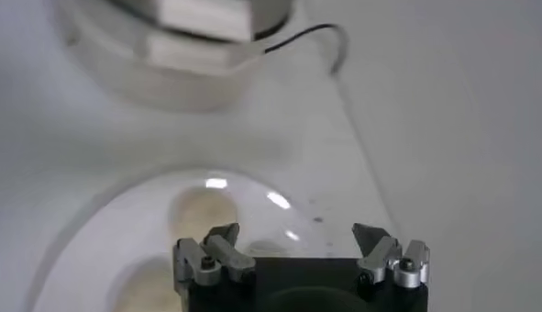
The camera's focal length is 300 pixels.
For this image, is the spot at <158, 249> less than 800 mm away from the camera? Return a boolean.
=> True
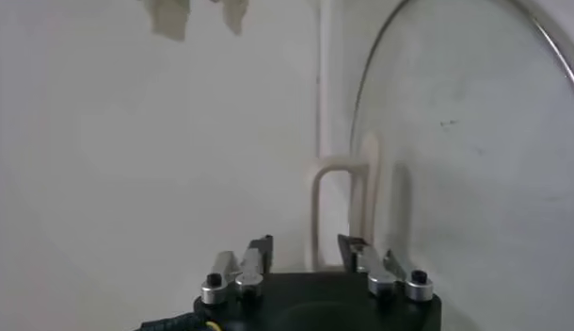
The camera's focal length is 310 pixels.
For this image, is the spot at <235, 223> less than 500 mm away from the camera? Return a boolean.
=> False
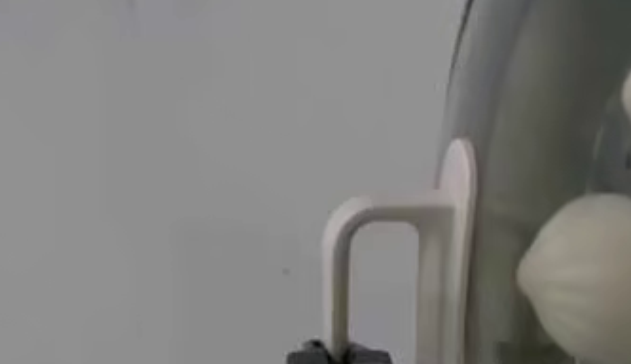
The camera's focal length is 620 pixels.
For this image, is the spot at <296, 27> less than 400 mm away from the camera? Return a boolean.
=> False
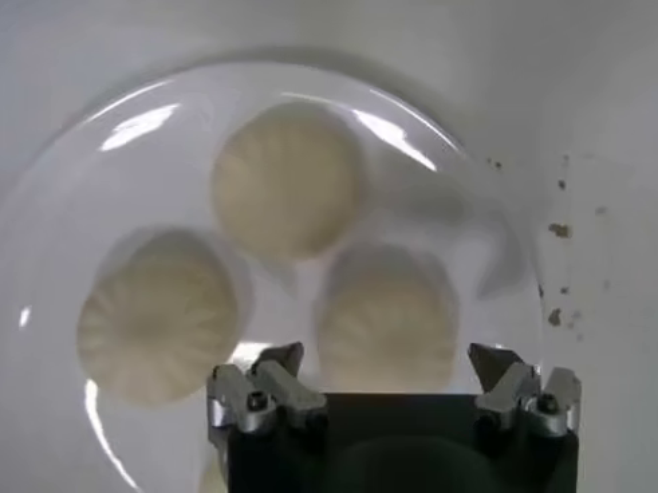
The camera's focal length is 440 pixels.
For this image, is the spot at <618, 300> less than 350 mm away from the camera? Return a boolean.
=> True
